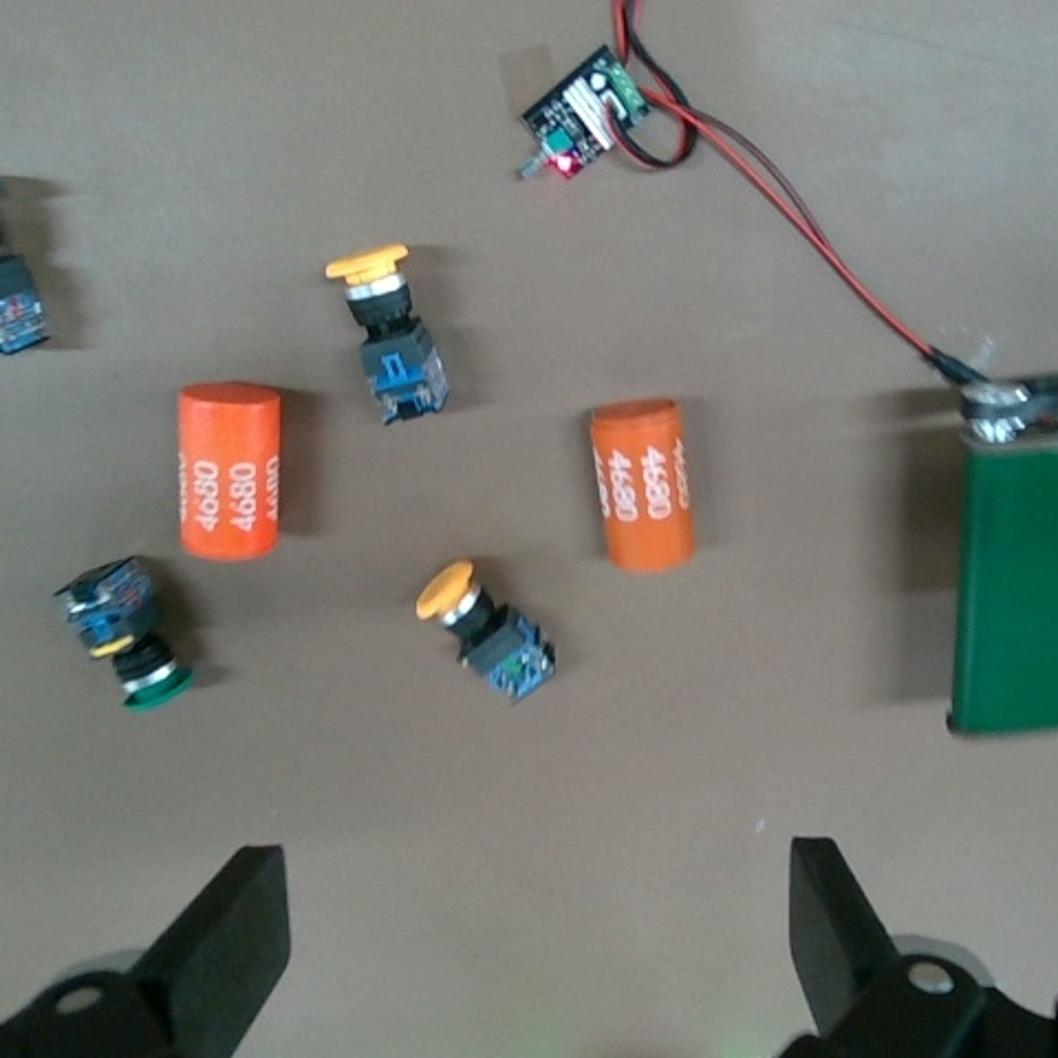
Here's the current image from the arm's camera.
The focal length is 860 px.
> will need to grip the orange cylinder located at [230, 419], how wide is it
4.5 cm.
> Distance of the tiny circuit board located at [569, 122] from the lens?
38.7 cm.
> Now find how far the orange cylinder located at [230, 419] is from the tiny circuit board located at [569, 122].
21.0 cm.
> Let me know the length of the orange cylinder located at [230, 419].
8.7 cm.
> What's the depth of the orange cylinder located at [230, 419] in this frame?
40.2 cm.
